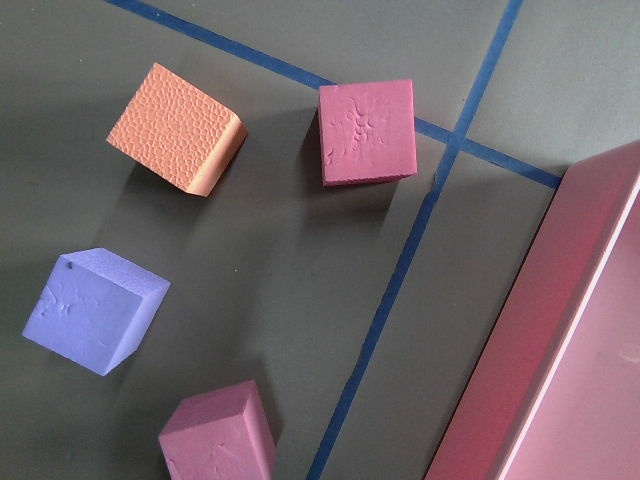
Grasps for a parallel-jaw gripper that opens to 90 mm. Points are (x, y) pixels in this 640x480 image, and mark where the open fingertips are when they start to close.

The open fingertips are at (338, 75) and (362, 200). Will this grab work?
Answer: Yes

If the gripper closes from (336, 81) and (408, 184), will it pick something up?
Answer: Yes

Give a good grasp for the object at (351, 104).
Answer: [[305, 142], [419, 134]]

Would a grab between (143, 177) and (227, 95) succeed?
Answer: Yes

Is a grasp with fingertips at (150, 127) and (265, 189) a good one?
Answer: No

